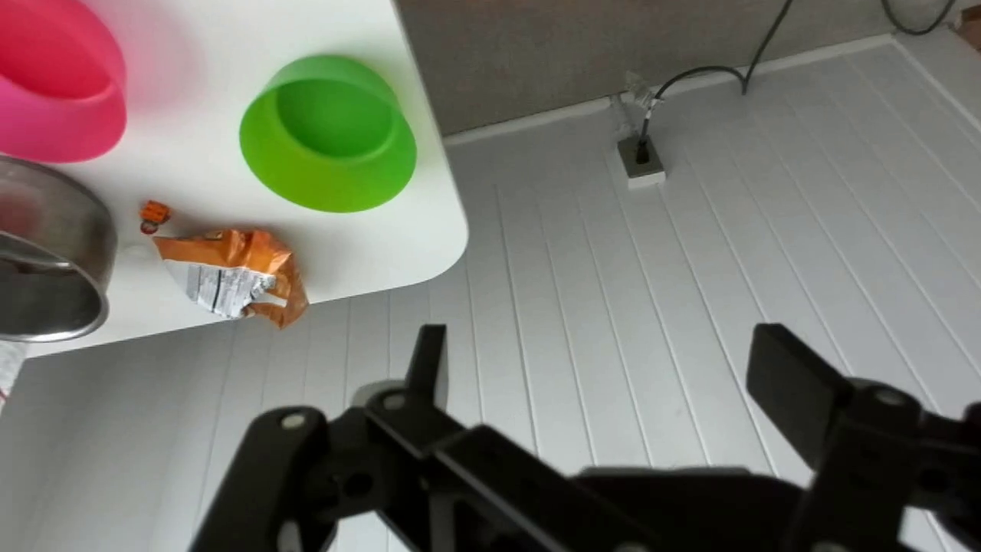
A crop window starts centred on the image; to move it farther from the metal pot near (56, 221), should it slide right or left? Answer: right
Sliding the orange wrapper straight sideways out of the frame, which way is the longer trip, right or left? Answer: right
